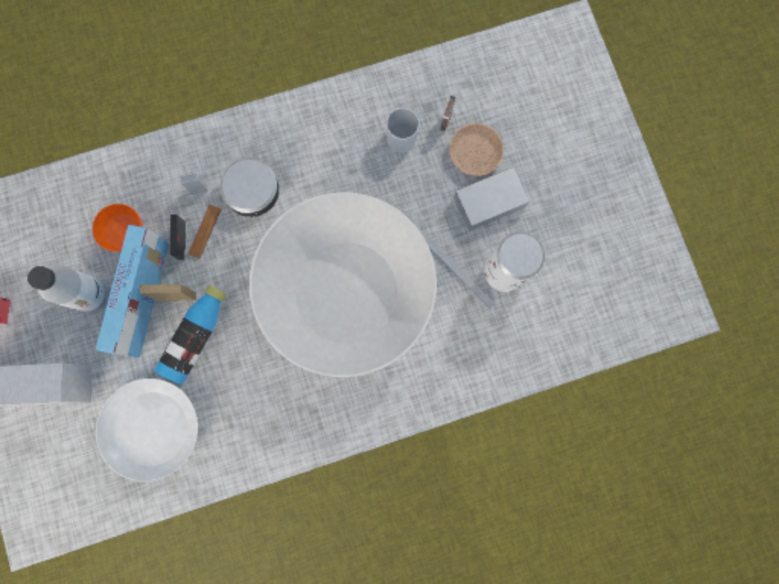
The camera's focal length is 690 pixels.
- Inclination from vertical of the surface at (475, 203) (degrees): 90
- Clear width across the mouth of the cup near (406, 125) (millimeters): 46
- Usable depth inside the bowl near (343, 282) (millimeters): 88
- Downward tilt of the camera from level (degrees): 81
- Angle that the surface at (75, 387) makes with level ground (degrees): 90
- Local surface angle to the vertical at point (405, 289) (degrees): 42
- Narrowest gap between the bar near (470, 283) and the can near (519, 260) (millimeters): 15
